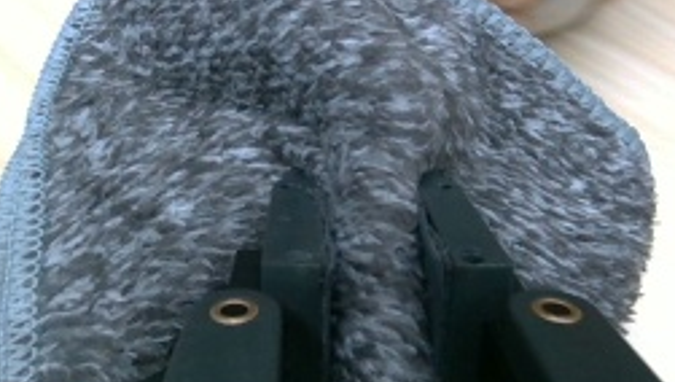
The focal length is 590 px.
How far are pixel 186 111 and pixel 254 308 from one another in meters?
0.065

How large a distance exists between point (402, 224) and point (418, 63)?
3.8 cm

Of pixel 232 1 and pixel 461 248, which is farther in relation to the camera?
pixel 232 1

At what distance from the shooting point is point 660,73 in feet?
0.611

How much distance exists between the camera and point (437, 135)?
0.357ft

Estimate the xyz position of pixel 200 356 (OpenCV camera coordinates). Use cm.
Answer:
(-1.5, 1.8, 6.3)

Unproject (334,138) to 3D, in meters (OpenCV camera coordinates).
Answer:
(-0.001, -0.010, 0.107)

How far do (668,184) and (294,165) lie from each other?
0.117 metres

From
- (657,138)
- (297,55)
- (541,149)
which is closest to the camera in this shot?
(297,55)

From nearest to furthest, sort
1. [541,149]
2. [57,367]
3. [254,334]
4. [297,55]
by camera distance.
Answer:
[254,334] → [57,367] → [297,55] → [541,149]

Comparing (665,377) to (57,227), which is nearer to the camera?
(57,227)

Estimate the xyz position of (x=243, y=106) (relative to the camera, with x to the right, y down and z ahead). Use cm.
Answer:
(-2.0, -1.8, 12.4)

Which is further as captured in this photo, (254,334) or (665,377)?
(665,377)

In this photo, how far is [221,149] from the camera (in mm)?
114

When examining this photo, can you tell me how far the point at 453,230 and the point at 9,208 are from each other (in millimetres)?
83

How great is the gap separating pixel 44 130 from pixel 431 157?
8.2 centimetres

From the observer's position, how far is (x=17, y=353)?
0.091m

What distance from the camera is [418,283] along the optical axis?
90 millimetres

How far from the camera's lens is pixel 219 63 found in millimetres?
126

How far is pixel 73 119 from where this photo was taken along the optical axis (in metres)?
0.123

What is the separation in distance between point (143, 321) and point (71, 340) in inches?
0.47

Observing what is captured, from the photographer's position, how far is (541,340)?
66 millimetres

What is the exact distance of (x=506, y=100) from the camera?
139mm
